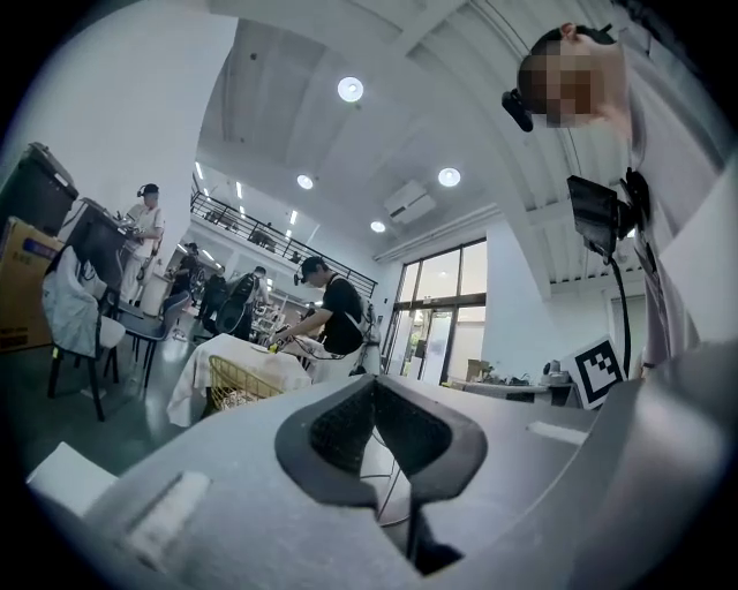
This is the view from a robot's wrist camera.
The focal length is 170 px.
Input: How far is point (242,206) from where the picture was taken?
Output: 237.3 inches
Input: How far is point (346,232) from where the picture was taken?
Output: 279.2 inches
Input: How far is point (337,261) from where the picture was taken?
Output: 264.5 inches
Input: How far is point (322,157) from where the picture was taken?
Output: 176.4 inches
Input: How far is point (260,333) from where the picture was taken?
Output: 181.3 inches
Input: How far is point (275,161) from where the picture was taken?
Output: 184.8 inches
